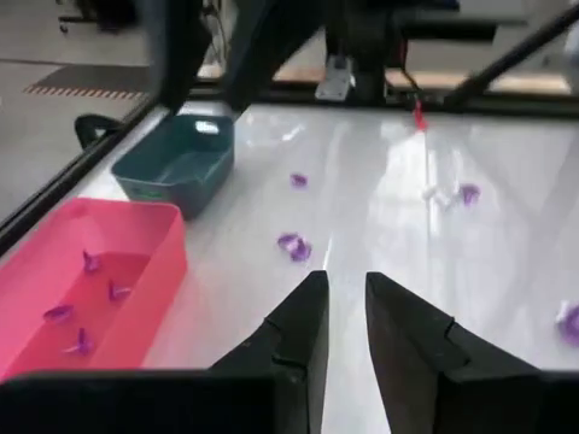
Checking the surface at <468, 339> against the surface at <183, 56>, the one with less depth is the surface at <468, 339>.
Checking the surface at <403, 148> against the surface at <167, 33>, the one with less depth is the surface at <167, 33>.
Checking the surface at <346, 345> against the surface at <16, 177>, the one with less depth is the surface at <346, 345>.
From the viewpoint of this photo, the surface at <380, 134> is 22.6 in away.
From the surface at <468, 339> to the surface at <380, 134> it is 21.2 in.
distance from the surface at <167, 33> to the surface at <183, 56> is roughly 0.6 in
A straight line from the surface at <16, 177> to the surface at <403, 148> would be 88.0 in long.
